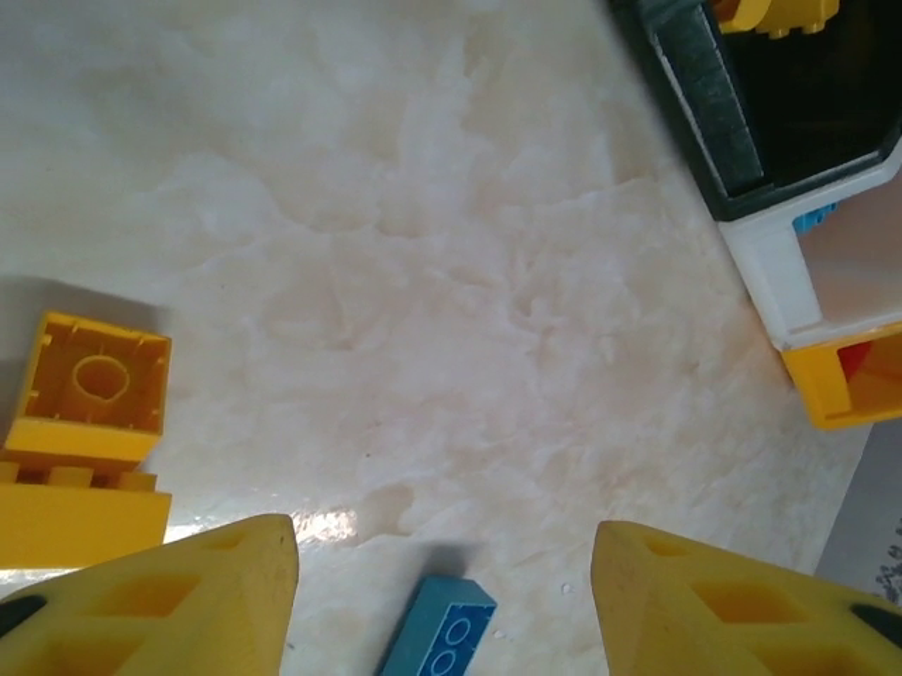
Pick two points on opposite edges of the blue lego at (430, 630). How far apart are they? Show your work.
Actual size ≈ 3.8 cm
Edges: (401, 617), (474, 651)
Size in the image = sqrt((474 - 401)^2 + (651 - 617)^2) = 81 px
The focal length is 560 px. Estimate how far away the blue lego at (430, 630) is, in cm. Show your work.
Distance from the camera = focal length * actual size / size in the image = 560 * 3.8 / 81 = 26.3 cm
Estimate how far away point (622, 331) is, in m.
0.290
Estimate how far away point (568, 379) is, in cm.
27.6
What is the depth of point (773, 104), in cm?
26.5
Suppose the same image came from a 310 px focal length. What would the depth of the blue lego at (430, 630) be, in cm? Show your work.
Distance from the camera = focal length * actual size / size in the image = 310 * 3.8 / 81 = 14.5 cm
